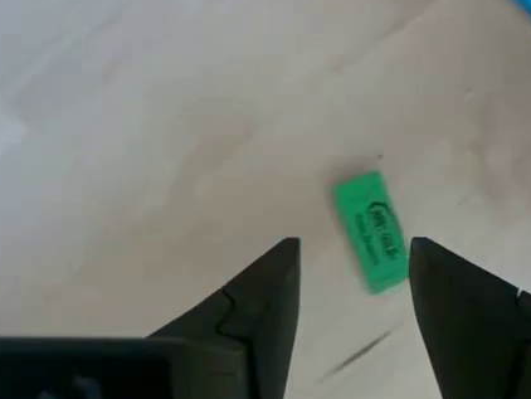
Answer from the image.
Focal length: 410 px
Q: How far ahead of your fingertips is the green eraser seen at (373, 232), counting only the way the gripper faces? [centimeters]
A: 4.8 centimeters
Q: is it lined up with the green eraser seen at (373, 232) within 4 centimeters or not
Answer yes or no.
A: yes
